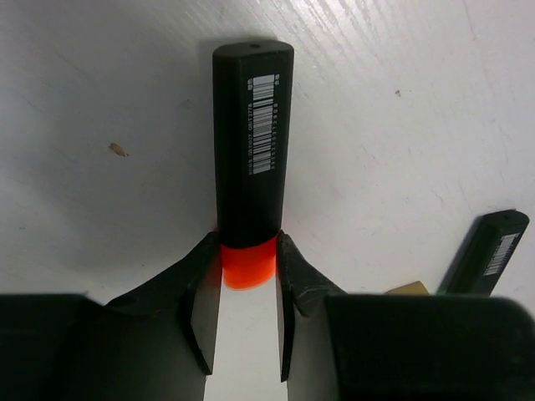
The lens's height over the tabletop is 106 mm.
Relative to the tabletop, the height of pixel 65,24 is 0 mm.
